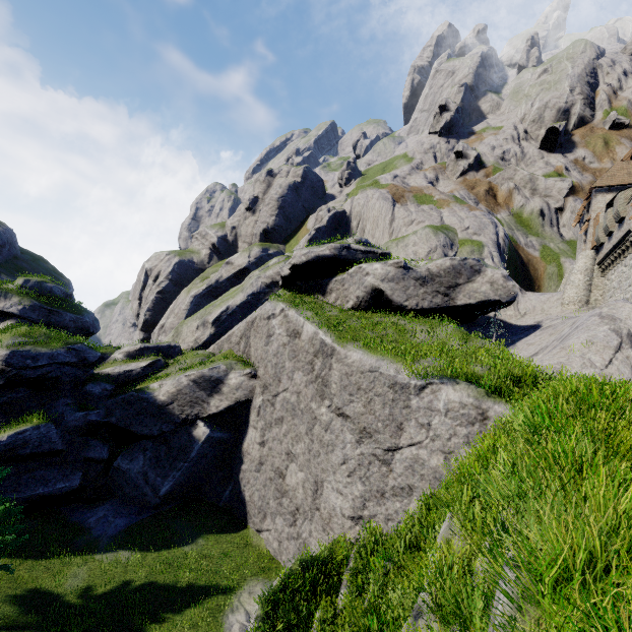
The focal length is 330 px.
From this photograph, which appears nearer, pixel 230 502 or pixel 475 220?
pixel 230 502

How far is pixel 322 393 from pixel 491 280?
17247 millimetres

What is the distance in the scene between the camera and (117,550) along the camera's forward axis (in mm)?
21238

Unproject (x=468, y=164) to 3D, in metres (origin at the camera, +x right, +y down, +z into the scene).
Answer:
(27.98, -27.78, 60.13)

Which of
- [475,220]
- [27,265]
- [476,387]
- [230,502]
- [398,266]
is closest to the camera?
[476,387]

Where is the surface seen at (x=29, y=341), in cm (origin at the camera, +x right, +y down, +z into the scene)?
(-1867, 171, 2097)

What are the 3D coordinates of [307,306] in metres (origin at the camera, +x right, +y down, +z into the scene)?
(-0.71, -0.75, 26.11)

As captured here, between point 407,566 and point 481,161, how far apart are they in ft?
236

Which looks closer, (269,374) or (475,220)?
(269,374)

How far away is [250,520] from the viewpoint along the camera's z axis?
25.4 metres

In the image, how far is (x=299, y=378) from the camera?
22753 millimetres

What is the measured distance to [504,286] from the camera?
88.3ft

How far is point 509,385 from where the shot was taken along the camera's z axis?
539 inches

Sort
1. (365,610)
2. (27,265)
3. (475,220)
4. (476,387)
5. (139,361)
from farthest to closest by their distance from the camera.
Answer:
(27,265)
(475,220)
(139,361)
(476,387)
(365,610)

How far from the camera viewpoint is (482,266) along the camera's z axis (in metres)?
26.9

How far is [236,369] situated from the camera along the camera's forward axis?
27337 mm

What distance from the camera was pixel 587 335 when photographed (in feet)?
61.0

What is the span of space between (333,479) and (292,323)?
428 inches

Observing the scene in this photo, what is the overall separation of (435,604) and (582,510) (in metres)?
2.68

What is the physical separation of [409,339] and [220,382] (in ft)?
51.6

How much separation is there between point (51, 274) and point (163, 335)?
21097 mm

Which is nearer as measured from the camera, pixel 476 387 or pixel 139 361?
pixel 476 387

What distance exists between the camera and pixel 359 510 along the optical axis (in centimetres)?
1721
